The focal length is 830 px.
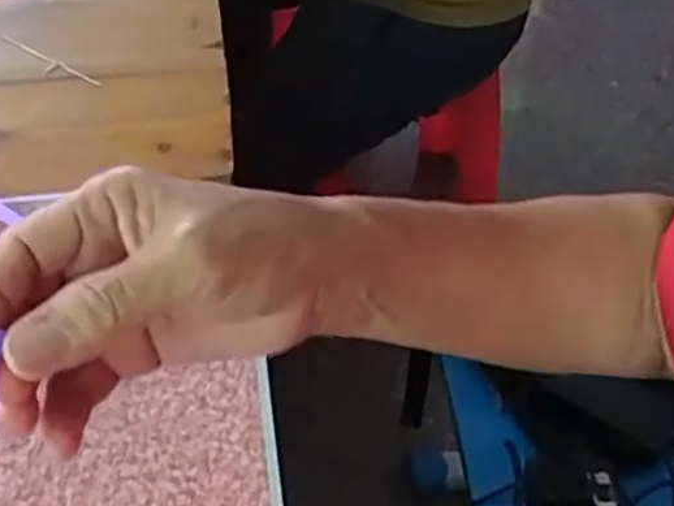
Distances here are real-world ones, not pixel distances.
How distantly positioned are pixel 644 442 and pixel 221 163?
18.46 inches

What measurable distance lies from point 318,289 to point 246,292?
37 mm

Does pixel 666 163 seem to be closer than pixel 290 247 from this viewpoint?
No

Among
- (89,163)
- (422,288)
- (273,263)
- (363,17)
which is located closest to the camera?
(273,263)

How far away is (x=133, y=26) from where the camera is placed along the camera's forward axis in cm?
68.6

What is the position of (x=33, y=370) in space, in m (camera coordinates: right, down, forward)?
(-0.093, 0.036, 0.248)

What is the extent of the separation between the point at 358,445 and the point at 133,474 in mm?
854

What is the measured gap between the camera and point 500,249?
36.7 cm

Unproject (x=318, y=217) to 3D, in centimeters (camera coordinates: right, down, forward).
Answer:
(-0.7, -1.3, 30.0)

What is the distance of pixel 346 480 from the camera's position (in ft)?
4.037

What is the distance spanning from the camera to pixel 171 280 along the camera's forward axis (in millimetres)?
265

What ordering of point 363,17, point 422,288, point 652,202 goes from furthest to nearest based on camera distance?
point 363,17 > point 652,202 > point 422,288

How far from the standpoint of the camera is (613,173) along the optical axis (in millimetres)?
1714

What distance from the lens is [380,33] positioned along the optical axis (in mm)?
1011

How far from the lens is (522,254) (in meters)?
0.372

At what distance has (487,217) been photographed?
1.197 ft

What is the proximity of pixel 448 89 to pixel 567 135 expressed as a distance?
717 millimetres

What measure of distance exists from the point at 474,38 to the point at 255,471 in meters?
0.709

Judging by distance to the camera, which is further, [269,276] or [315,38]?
[315,38]

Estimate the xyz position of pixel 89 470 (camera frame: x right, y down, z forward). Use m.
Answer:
(-0.126, 0.110, 0.419)

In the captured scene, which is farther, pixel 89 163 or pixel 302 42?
pixel 302 42

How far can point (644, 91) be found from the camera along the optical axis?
67.41 inches

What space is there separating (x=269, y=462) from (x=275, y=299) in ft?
0.536
